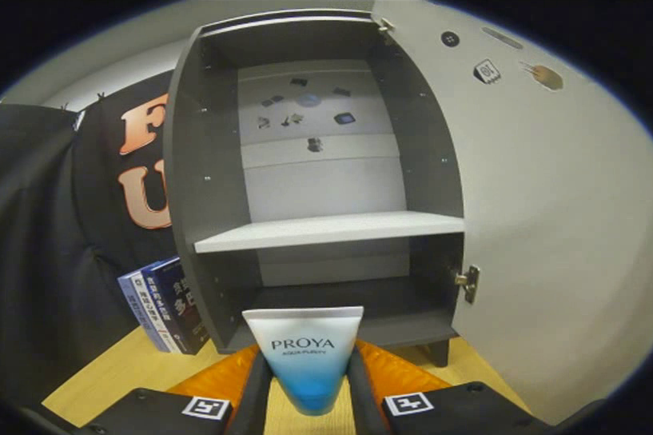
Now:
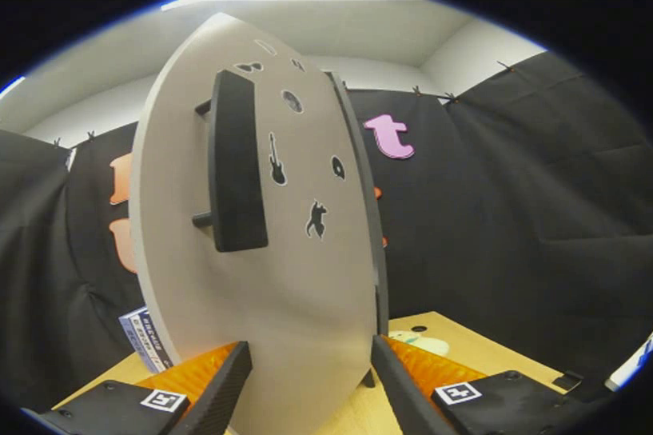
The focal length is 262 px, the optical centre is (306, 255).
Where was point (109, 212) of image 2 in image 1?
[119, 163]
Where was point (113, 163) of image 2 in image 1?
[125, 115]
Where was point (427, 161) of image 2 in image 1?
hidden
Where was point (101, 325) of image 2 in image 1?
[107, 293]
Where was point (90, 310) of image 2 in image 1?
[96, 276]
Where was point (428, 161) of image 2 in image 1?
hidden
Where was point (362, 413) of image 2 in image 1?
hidden
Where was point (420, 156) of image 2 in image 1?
hidden
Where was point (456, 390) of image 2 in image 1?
on the gripper
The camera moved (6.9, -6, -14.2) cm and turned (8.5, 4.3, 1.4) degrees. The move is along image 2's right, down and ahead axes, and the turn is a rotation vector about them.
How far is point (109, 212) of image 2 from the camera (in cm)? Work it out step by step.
In image 1: (119, 163)
Lens distortion: too large to triangulate
Depth by eye ≈ 96.0 cm
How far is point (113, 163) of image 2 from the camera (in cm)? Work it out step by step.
In image 1: (125, 115)
Lens distortion: too large to triangulate
Depth by eye ≈ 98.6 cm
